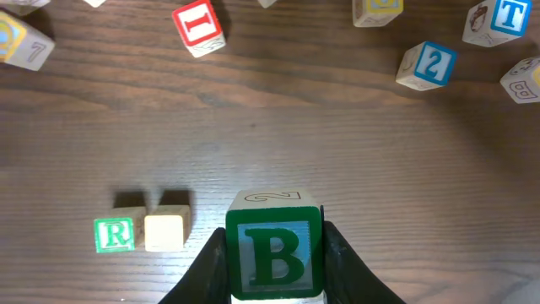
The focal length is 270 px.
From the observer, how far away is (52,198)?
24.3 centimetres

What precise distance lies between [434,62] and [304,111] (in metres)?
0.112

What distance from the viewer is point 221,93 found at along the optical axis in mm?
243

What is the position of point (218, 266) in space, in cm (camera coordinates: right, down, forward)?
(-1.3, 3.1, 7.3)

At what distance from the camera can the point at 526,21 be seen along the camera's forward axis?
0.726 feet

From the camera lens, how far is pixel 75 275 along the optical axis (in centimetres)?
24.9

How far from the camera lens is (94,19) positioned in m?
0.233

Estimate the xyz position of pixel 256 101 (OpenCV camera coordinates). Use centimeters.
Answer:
(-0.9, -4.4, 24.6)

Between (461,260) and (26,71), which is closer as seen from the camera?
(26,71)

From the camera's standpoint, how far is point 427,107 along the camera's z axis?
25.4 cm

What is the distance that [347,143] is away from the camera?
0.829ft

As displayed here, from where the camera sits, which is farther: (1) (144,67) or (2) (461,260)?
(2) (461,260)

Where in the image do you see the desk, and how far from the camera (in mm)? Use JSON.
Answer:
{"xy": [337, 152], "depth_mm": 253}

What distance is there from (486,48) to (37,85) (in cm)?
40.5

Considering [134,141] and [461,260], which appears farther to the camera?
[461,260]

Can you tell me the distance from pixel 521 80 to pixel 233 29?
254mm

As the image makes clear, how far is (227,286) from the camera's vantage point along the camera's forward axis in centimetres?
8.5

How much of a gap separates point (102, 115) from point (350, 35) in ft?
0.760
